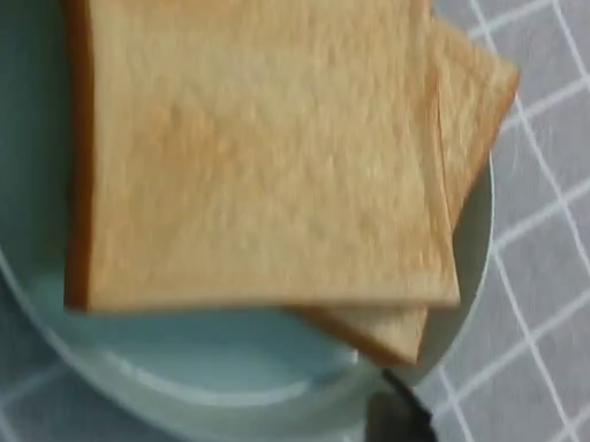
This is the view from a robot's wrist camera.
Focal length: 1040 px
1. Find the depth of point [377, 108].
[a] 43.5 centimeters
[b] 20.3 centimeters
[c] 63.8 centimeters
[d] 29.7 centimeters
[d] 29.7 centimeters
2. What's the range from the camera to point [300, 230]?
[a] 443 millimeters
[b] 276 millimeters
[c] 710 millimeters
[b] 276 millimeters
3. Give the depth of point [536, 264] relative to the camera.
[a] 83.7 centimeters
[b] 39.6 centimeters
[b] 39.6 centimeters
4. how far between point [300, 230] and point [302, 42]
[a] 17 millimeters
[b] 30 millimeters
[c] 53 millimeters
[c] 53 millimeters
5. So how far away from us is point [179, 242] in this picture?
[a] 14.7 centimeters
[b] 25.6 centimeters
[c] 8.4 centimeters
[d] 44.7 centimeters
[b] 25.6 centimeters
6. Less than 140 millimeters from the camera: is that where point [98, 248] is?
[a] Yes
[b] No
[b] No
